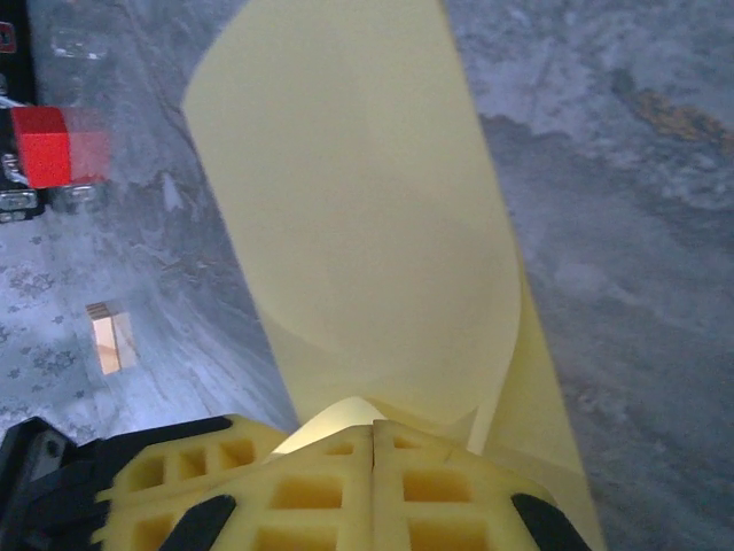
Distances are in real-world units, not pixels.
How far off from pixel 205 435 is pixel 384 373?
65 mm

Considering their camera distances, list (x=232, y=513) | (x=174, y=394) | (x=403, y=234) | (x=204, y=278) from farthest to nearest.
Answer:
(x=174, y=394) > (x=204, y=278) > (x=403, y=234) > (x=232, y=513)

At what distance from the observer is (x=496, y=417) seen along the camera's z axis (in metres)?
0.090

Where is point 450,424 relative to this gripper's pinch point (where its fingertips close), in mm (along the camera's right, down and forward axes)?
(17, -2, 8)

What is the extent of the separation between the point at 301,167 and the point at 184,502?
96mm

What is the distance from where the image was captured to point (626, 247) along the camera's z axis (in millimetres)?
65

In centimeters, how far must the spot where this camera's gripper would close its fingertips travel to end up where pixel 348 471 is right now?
2.3

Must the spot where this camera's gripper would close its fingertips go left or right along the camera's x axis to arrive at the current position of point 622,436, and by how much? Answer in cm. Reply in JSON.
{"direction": "right", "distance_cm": 4.0}

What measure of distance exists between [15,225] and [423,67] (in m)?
0.718

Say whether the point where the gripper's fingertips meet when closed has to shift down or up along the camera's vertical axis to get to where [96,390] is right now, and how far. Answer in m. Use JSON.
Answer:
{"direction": "down", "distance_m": 0.117}

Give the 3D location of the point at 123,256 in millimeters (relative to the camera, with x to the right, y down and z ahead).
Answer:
(-165, -13, 300)

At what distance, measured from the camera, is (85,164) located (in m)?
0.325

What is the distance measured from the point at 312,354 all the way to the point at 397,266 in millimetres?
53

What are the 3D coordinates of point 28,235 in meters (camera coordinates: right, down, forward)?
(-0.472, -0.056, 0.614)

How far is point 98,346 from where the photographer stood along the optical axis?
39.4 centimetres

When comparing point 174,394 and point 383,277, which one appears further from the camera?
point 174,394

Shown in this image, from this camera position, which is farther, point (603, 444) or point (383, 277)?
point (383, 277)

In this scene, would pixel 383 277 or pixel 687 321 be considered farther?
pixel 383 277

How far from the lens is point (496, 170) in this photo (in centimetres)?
7.8

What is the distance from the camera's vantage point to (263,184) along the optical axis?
0.139 metres

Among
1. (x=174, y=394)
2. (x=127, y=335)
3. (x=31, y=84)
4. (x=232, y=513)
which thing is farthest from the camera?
(x=31, y=84)

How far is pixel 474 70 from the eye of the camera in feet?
0.250

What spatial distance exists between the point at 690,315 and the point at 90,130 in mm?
337

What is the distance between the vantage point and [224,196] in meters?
0.161

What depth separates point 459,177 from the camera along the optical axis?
0.084 metres

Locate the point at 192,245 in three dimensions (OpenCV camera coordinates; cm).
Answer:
(-7.8, -1.4, 19.7)

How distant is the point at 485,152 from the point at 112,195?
277 mm
